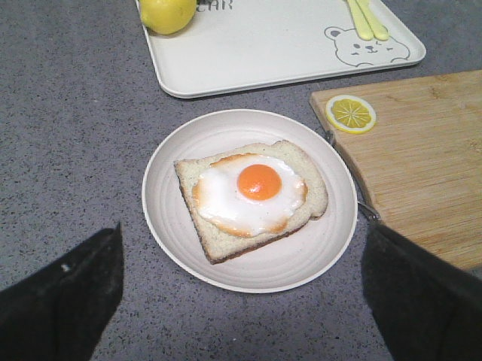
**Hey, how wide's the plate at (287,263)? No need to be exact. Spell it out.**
one hundred ninety-five millimetres

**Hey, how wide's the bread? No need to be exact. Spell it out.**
one hundred thirty-two millimetres

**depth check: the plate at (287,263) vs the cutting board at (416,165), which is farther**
the cutting board

